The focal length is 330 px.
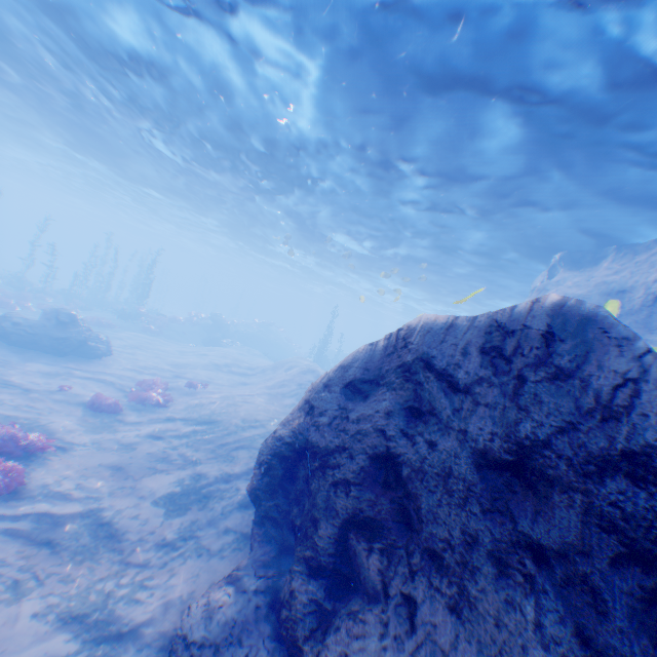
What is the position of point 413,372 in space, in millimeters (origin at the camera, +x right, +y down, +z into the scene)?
(1210, 623, 4691)

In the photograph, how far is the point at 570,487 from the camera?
302cm

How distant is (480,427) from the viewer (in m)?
3.72

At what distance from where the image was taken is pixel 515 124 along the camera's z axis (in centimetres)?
896

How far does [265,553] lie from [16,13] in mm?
18957

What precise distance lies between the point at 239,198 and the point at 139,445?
731 inches

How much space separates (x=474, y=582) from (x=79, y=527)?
7933mm

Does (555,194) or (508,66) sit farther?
(555,194)

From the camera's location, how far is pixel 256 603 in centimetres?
525

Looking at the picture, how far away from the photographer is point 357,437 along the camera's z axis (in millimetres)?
4996

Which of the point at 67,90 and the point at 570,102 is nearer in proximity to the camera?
the point at 570,102

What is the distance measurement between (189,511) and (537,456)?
7783mm

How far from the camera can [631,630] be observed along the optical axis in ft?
8.66

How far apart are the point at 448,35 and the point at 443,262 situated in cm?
1594

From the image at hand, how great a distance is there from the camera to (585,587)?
2.82 meters

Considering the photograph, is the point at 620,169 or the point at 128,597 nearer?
the point at 128,597

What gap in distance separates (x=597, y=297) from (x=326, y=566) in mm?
12219

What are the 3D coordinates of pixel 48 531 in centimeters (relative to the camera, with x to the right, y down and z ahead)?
(-569, 413, 669)

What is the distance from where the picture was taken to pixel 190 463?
9656 mm

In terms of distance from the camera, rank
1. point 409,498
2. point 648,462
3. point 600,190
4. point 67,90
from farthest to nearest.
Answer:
point 67,90, point 600,190, point 409,498, point 648,462

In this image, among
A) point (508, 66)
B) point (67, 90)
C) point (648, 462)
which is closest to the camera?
point (648, 462)

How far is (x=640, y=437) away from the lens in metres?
2.85

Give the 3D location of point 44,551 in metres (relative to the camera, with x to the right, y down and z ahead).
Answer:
(-5.38, 4.23, 6.22)
